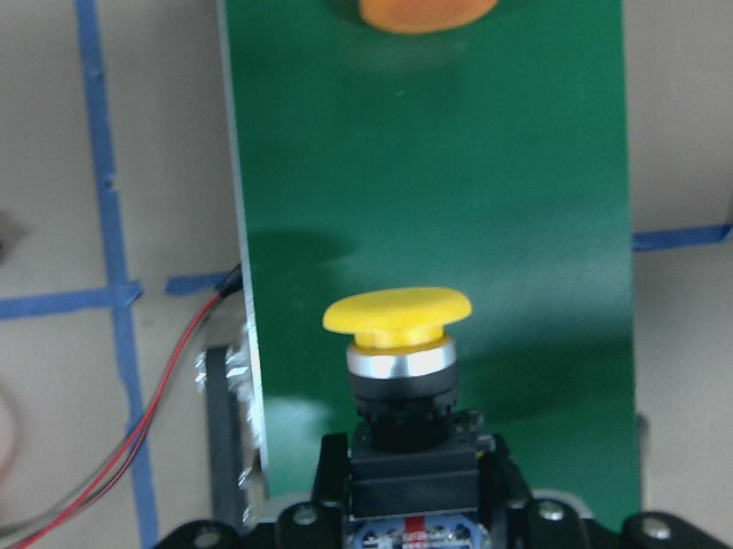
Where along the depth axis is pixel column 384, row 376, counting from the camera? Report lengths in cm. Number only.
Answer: 13.5
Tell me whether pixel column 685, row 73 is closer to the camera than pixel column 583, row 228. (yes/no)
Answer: no
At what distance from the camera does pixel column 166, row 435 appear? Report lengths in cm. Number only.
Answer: 26.7
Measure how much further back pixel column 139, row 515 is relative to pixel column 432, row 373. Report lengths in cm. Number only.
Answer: 13.3
